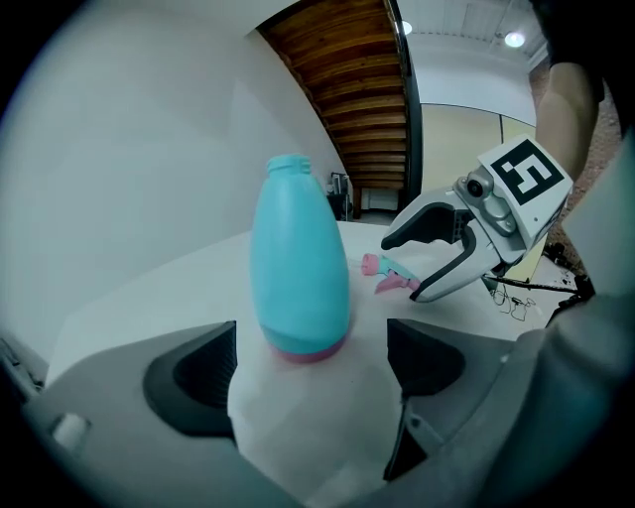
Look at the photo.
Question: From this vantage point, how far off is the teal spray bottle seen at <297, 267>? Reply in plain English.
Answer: I'd say 8.7 centimetres.

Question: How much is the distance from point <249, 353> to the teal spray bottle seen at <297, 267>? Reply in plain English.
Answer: Just about 10.2 centimetres.

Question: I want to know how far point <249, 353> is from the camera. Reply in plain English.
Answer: It's about 11.5 centimetres away.

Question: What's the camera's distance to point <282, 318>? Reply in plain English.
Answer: Somewhere near 9.4 centimetres.

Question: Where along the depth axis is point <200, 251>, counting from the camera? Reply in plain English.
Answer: Maybe 33.8 centimetres.

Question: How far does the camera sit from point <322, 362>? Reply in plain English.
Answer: Around 10.6 centimetres.

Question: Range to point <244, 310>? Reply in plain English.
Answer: About 16.7 centimetres from the camera.

